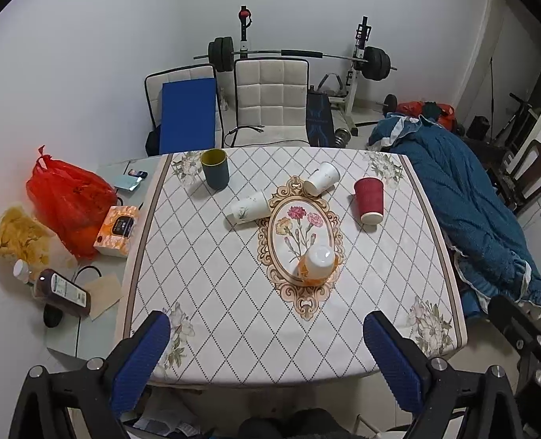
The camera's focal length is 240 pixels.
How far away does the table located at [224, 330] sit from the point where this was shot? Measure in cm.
About 47.1 centimetres
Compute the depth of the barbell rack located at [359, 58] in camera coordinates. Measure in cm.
About 168.4 centimetres
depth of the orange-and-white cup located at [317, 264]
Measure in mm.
About 470 millimetres
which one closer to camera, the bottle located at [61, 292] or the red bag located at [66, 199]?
The bottle
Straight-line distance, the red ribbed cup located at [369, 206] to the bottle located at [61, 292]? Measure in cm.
About 77.9 centimetres
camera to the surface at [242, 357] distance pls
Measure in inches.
About 17.3 inches
